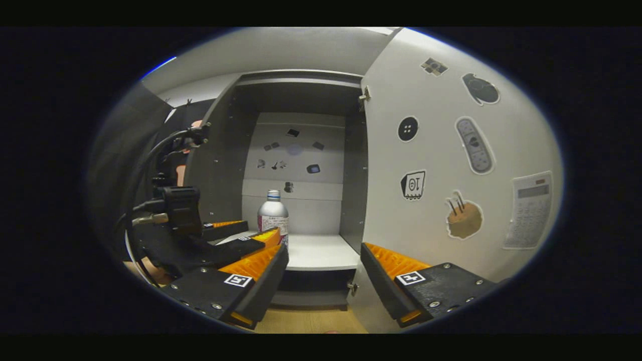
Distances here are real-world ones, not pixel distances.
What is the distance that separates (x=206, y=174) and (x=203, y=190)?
0.045m

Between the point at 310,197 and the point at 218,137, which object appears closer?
the point at 218,137

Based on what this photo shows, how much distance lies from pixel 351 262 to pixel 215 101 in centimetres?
55.9

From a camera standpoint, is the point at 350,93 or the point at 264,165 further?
the point at 264,165

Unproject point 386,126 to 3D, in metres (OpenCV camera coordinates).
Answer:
(0.135, -0.152, 0.271)

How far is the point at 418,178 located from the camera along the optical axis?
0.190 meters

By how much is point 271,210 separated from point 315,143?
0.434 meters

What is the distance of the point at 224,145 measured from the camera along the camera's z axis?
0.403 meters

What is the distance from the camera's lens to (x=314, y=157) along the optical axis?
0.675 m

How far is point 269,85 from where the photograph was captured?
15.91 inches

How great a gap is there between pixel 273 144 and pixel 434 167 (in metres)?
0.626

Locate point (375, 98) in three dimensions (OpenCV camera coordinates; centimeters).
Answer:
(13.9, -25.9, 30.6)

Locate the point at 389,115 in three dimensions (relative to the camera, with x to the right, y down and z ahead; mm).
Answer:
(138, -172, 255)

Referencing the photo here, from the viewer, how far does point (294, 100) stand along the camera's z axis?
528 millimetres

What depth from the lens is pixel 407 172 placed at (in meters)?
0.215

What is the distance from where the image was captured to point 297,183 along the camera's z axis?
2.177 ft

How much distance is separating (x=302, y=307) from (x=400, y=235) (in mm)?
411

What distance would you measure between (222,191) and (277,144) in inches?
13.33

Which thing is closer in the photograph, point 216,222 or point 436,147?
point 436,147

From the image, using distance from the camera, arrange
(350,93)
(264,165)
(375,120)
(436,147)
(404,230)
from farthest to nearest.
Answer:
1. (264,165)
2. (350,93)
3. (375,120)
4. (404,230)
5. (436,147)

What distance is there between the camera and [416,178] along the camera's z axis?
19.4cm

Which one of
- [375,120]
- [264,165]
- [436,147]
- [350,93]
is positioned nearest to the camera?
[436,147]

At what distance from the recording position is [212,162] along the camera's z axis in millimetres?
355
